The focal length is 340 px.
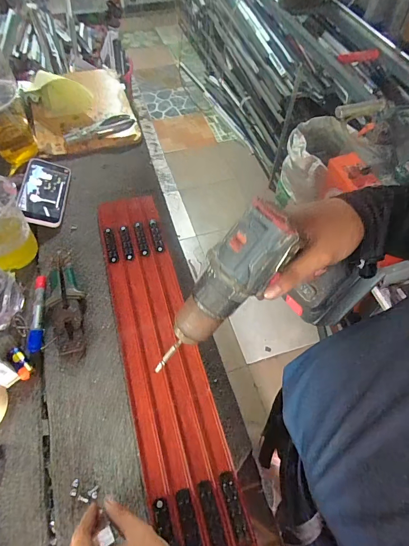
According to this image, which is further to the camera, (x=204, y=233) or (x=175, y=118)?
(x=175, y=118)

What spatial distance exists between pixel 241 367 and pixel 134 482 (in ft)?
3.761

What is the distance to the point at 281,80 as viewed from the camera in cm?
178.5

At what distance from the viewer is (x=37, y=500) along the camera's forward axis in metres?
0.414

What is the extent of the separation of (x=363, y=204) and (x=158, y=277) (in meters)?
0.351

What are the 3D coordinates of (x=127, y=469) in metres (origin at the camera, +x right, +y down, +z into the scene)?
(-0.100, 0.254, 0.435)

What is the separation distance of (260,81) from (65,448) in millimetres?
2096

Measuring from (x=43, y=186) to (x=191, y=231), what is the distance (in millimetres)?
1316

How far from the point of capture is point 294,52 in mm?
1813

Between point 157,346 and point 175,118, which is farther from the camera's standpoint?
point 175,118

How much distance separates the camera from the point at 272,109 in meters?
1.949

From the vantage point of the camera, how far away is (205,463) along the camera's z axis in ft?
1.420

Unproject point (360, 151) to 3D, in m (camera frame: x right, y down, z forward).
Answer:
(0.583, -0.454, 1.256)

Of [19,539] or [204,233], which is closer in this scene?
[19,539]

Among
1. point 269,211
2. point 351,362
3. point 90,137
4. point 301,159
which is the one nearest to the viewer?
point 269,211

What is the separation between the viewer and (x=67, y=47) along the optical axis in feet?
6.497

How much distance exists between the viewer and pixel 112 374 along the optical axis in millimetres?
504

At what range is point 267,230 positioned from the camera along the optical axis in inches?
11.11

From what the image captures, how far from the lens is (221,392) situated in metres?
0.494

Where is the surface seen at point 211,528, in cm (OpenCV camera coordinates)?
(0.8, 29.5, 38.7)

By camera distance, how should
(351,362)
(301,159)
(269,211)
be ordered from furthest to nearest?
(301,159)
(351,362)
(269,211)

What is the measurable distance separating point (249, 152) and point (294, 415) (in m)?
2.301

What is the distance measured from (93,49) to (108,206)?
1902mm
